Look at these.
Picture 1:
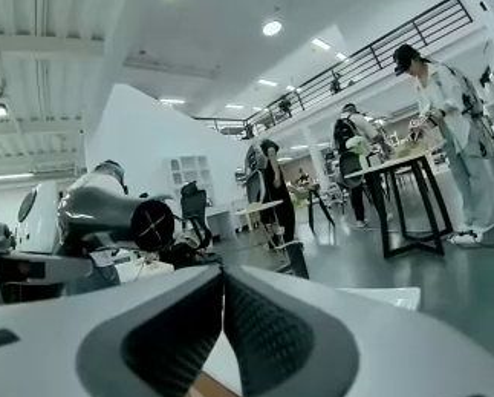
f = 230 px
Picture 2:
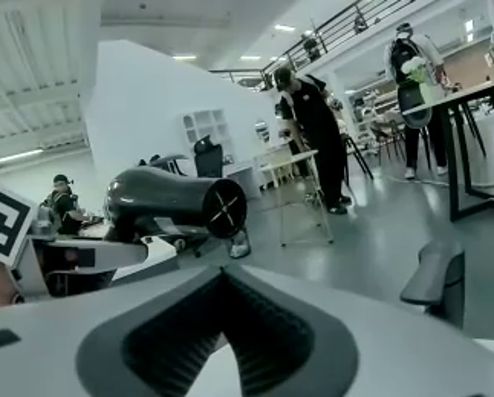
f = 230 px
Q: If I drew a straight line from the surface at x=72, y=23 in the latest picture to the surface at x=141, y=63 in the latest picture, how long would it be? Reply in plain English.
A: 1.85 metres
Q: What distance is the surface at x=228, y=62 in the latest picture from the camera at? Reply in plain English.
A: 7.37 metres from the camera.
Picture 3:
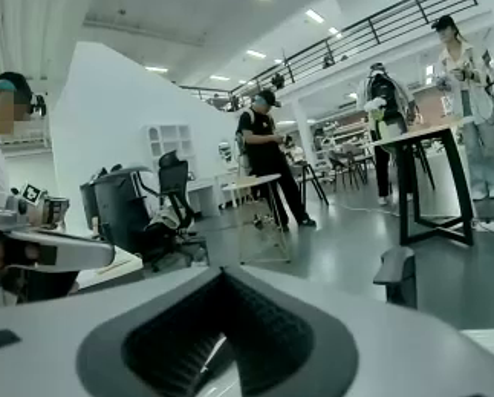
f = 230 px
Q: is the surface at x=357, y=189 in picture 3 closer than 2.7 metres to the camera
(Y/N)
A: N
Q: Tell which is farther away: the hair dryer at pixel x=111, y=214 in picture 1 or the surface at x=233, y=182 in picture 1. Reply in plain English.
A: The surface at x=233, y=182 in picture 1 sits farther back.
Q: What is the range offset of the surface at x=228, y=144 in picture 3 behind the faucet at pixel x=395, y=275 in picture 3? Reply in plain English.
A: About 4.87 metres.
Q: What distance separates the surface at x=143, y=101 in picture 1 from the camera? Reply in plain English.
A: It's roughly 4.06 metres from the lens.
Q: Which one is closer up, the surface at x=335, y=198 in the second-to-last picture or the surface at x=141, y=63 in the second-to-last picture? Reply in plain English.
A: It looks like the surface at x=335, y=198 in the second-to-last picture is nearer.
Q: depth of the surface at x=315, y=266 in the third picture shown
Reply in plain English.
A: 1.64 metres, roughly.
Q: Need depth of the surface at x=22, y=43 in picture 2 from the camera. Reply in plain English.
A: Close to 1.38 metres.
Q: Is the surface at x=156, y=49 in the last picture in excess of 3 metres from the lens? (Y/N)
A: Y
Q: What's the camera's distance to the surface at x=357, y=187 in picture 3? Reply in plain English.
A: I'd say 3.74 metres.
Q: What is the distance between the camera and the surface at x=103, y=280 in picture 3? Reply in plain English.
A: It's roughly 0.84 metres from the lens.
